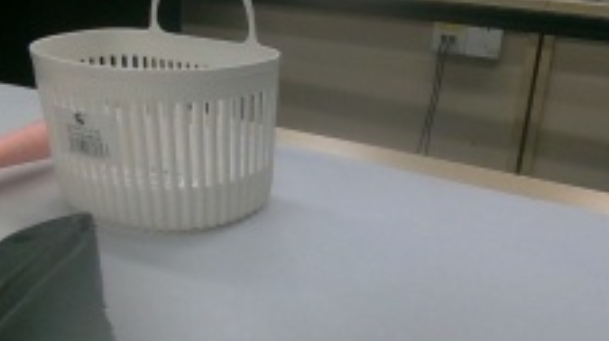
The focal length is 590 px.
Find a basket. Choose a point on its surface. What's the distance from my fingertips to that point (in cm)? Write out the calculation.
Where the fingertips would meet: pixel (383, 235), depth ~ 11.2 cm
Basket: pixel (158, 98), depth ~ 31.4 cm
Forward = object depth - fingertip depth = 31.4 - 11.2 = 20.2 cm
Right of the fingertips ~ -10.4 cm
Down from the fingertips ~ -5.8 cm
Total distance = sqrt(forward**2 + right**2 + down**2) = sqrt(20.2**2 + (-10.4)**2 + (-5.8)**2) = 23.4 cm
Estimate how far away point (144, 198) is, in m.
0.341
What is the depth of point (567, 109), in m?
1.448
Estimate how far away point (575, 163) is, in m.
1.485
